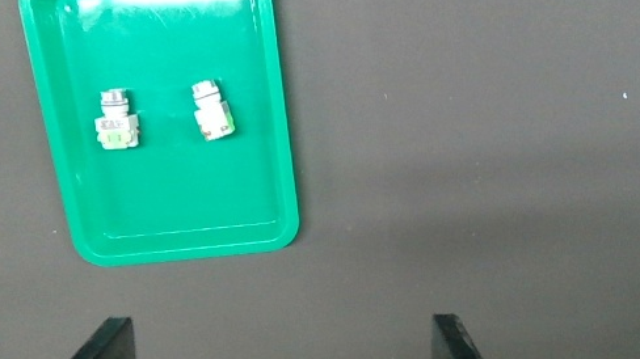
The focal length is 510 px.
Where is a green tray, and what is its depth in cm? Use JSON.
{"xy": [148, 26], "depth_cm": 55.6}
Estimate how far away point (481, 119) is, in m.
0.57
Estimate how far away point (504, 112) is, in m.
0.57
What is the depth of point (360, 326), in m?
0.64
